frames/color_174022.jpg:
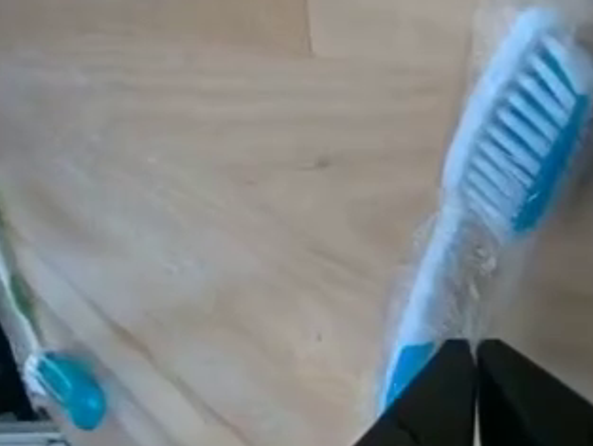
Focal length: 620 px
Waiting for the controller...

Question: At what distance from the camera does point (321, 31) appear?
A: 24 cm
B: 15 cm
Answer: B

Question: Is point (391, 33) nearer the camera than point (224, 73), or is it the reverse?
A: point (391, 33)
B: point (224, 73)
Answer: A

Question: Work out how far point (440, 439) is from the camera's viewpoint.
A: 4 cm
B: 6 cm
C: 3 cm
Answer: B

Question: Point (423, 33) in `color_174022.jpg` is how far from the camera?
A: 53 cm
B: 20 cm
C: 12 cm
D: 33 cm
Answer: C

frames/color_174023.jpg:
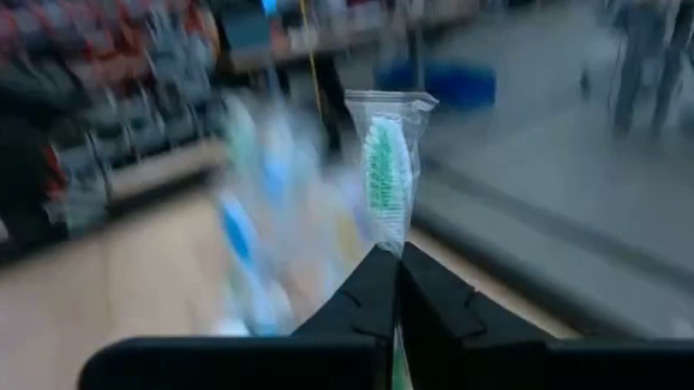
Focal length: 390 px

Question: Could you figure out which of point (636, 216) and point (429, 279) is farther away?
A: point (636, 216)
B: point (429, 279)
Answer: A

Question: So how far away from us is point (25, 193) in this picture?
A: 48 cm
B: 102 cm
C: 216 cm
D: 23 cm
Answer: A

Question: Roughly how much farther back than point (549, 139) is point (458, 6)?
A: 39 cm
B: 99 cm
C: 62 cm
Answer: A

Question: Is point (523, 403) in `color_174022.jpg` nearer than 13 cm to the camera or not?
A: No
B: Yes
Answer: B

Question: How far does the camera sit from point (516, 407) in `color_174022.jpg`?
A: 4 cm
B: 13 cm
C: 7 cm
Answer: C

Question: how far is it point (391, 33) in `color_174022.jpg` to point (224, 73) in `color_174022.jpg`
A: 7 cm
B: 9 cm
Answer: A

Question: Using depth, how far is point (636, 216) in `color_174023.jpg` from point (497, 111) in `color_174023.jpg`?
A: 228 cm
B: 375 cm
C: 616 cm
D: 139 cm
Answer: D

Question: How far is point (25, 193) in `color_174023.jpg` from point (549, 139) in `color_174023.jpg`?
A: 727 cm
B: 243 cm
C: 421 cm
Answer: B

